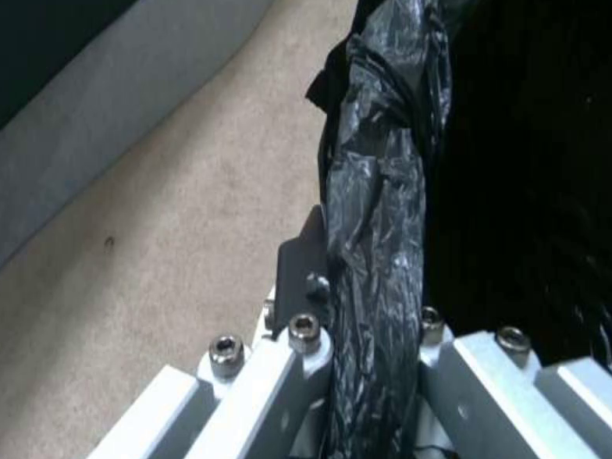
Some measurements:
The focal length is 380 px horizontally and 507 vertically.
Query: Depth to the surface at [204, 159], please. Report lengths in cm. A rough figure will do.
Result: 66 cm
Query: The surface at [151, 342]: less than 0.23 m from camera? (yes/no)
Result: no
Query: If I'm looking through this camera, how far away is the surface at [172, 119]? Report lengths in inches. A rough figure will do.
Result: 29 in
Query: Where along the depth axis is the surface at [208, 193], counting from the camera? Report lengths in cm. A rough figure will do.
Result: 61 cm
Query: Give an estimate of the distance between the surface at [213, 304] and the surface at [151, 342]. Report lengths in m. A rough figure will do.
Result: 0.09 m
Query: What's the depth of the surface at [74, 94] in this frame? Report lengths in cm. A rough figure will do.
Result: 59 cm
